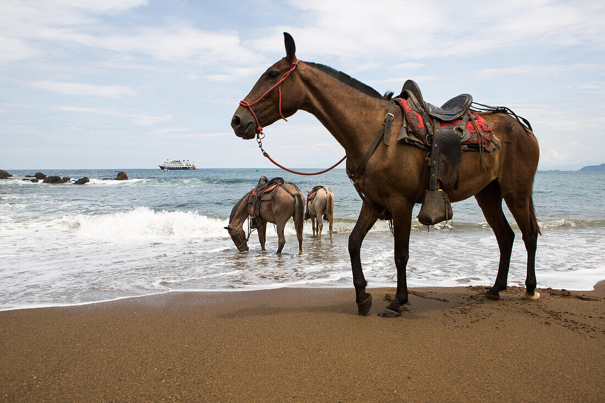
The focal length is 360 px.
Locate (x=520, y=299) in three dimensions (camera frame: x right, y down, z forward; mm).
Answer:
(2576, 1157, 4250)

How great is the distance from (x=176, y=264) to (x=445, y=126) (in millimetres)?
5892

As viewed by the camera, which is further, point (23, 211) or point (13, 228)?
point (23, 211)

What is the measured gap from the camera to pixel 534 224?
445 cm

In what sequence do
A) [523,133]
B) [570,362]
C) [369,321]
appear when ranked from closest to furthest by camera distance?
[570,362] < [369,321] < [523,133]

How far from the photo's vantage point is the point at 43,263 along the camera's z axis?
7.20 metres

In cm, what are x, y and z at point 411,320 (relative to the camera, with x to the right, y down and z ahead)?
(107, 117, 353)

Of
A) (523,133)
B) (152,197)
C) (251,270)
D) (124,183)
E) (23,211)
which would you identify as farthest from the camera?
(124,183)

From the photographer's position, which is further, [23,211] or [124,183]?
[124,183]

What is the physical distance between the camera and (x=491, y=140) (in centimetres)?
396

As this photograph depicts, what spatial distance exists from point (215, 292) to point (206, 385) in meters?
2.55

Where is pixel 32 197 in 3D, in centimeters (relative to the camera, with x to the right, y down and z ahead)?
(-2046, -33, 2728)

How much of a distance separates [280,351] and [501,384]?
5.12 feet

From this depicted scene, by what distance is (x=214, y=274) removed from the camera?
260 inches

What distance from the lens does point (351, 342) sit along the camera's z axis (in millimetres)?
3008

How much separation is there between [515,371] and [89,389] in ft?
9.34

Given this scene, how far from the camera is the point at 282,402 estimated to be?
2.18 meters

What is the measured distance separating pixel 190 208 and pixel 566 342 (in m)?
20.4

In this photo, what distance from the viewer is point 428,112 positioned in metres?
3.80

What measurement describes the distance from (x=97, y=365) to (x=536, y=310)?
416 centimetres

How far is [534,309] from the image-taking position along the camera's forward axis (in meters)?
3.84

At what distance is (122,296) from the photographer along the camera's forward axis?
16.1 ft
